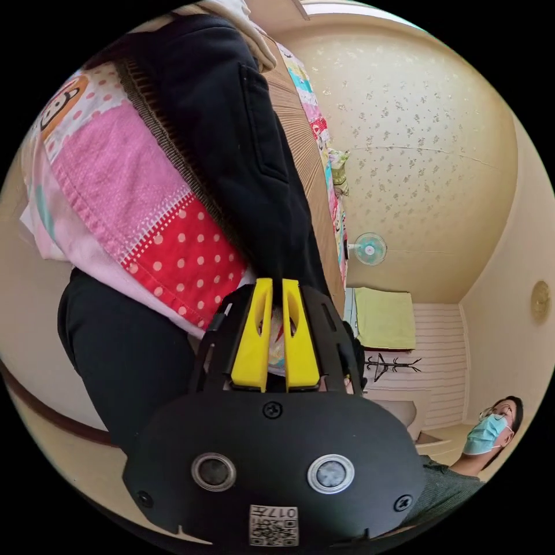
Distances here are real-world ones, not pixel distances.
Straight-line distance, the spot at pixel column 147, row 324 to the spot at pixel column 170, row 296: 0.04 metres.
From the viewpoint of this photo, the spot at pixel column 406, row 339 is 2.62 metres away.
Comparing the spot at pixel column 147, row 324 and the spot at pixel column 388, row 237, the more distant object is the spot at pixel column 388, row 237.
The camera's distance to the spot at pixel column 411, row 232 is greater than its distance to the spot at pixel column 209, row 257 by 1.87 metres.
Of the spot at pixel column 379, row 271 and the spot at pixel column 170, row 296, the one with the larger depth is the spot at pixel column 379, row 271.
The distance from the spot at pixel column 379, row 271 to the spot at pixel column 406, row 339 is 1.52 metres.
